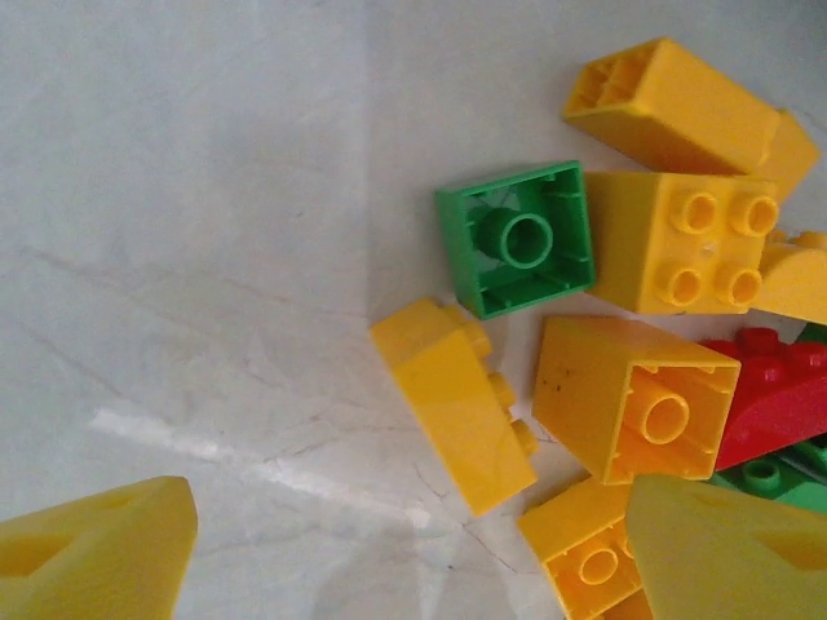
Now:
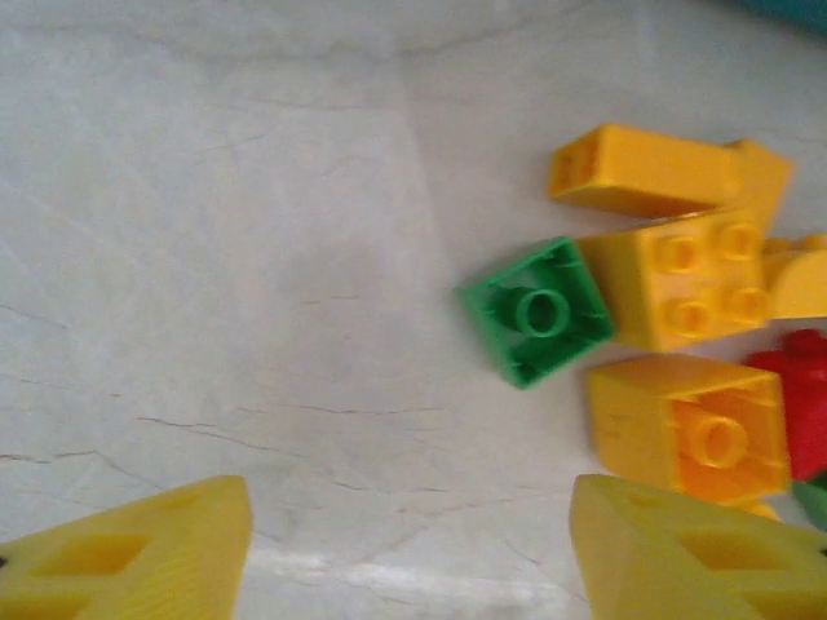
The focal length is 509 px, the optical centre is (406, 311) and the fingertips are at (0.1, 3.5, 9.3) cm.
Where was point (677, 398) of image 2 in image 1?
[641, 366]
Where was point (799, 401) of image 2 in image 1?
[743, 394]
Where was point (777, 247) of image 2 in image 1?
[776, 237]
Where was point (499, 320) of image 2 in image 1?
[472, 238]
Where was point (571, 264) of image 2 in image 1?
[571, 195]
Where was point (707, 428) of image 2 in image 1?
[658, 402]
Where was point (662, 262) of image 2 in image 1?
[675, 216]
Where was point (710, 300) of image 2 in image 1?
[705, 272]
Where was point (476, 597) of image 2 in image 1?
[372, 518]
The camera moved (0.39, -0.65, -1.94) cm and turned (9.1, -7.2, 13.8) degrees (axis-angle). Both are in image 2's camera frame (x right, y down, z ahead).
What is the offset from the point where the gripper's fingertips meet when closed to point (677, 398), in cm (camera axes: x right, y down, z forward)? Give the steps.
In image 1: (641, 366)
Lens distortion: small
Corrected for the turn = (641, 366) rotated by (-9.1, 7.2, -13.8) degrees = (747, 384)
Parallax in x = 747 − 677 = 70 px
Pixels from centre = 747 − 406 = 341 px
Depth = (focal length × move right − pixels from centre × move ahead) ÷ parallax = (509 × 0.39 − 341 × (-1.94)) ÷ 70 = (198.51 − (-661.54)) ÷ 70 = 860.05 ÷ 70 = 12.3 cm
Right of the camera = (x − centre x) × depth ÷ focal length = (677 − 406) × 12.3 ÷ 509 = 6.5 cm
Down from the camera = (y − centre y) × depth ÷ focal length = (398 − 311) × 12.3 ÷ 509 = 2.1 cm
From the fingertips = (right, down, depth) − fingertips = (6.5, 2.1, 12.3) − (0.1, 3.5, 9.3) = (6.4, -1.4, 3.0) cm
Would closing now pinch that exact spot? no
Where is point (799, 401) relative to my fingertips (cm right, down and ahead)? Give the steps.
In image 1: (743, 394)
Lens distortion: small
Corrected for the turn = (743, 394) rotated by (-9.1, 7.2, -13.8) degrees = (877, 388)
Parallax in x = 877 − 799 = 78 px
Pixels from centre = 877 − 406 = 471 px
Depth = (focal length × move right − pixels from centre × move ahead) ÷ parallax = (509 × 0.39 − 471 × (-1.94)) ÷ 78 = (198.51 − (-913.74)) ÷ 78 = 1112.25 ÷ 78 = 14.3 cm
Right of the camera = (x − centre x) × depth ÷ focal length = (799 − 406) × 14.3 ÷ 509 = 11.0 cm
Down from the camera = (y − centre y) × depth ÷ focal length = (401 − 311) × 14.3 ÷ 509 = 2.5 cm
From the fingertips = (right, down, depth) − fingertips = (11.0, 2.5, 14.3) − (0.1, 3.5, 9.3) = (10.9, -1.0, 5.0) cm
Would closing now pinch that exact spot? no
